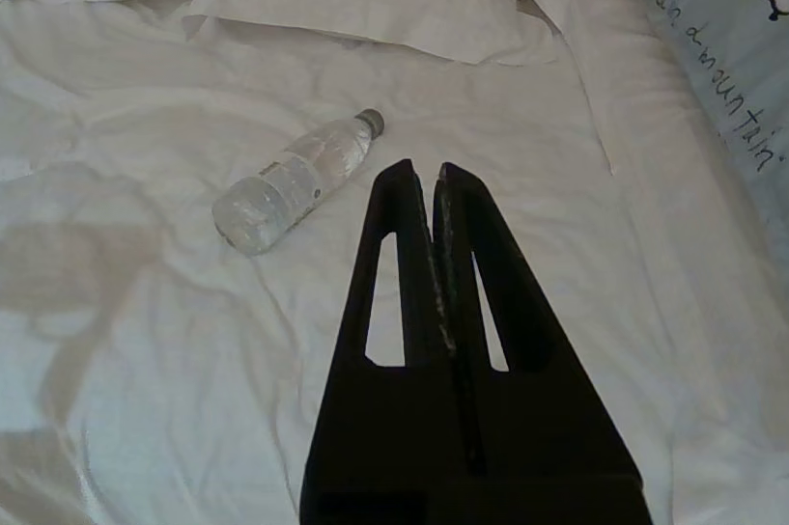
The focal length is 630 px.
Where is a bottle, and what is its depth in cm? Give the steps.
Position in the image: (270, 198)
Opposite edges: (282, 153), (323, 199)
Apparent size = √((323 − 282)² + (199 − 153)²) = 62 px
Real size ≈ 5.9 cm
Distance = focal length × real size / apparent size = 630 × 5.9 / 62 = 60.0 cm
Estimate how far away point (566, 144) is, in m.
0.691
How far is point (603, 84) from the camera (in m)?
0.711
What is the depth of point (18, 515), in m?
0.436
